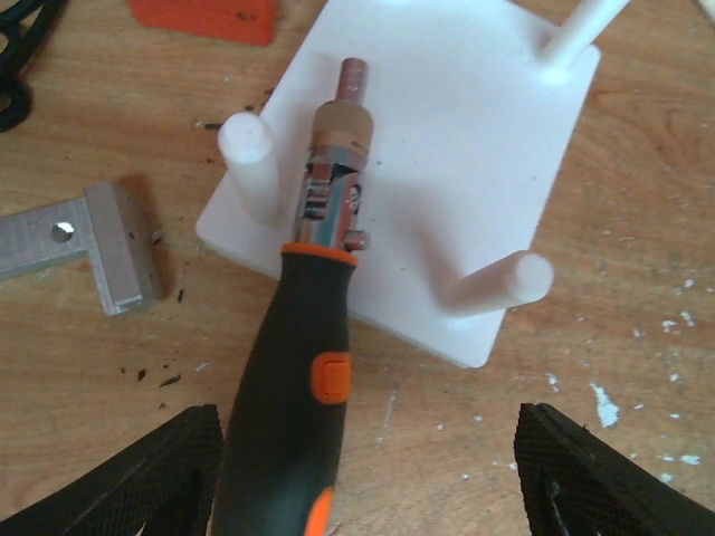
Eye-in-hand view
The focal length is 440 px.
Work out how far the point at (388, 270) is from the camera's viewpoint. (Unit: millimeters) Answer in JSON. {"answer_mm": 166}
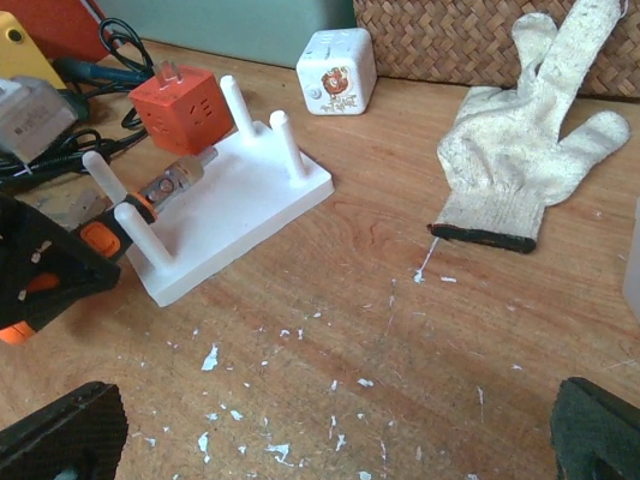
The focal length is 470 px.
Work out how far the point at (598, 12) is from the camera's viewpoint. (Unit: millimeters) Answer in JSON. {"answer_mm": 302}
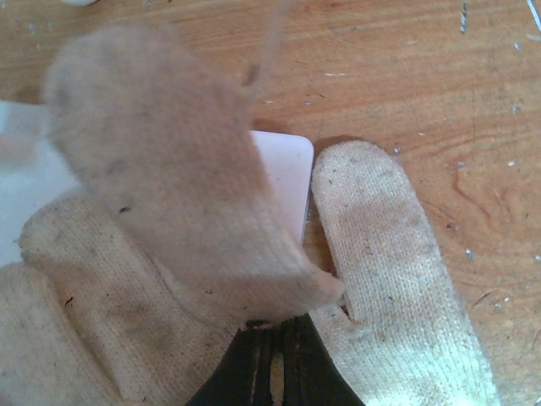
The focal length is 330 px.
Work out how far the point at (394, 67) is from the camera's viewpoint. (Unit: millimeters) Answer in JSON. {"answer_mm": 120}
